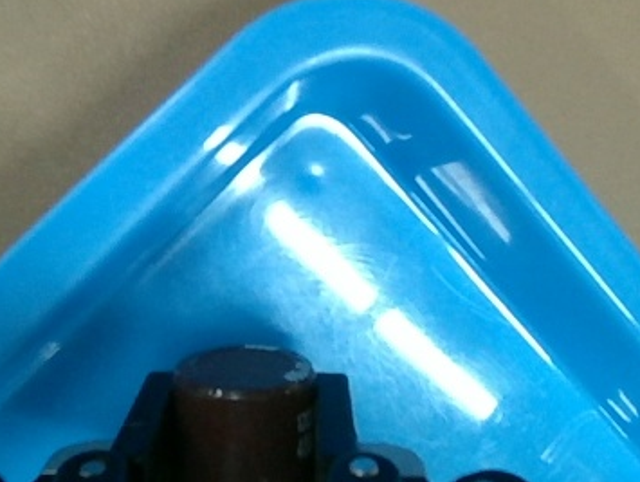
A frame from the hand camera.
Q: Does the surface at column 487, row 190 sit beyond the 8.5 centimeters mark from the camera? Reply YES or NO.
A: YES.
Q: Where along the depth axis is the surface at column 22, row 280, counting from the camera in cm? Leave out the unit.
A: 12.5
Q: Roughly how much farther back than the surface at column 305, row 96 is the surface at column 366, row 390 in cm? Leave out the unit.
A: 3.1
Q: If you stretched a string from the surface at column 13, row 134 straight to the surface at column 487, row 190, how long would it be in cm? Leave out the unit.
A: 10.6
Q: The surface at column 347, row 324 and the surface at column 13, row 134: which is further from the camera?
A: surface at column 347, row 324
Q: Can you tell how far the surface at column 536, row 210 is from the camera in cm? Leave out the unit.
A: 15.4
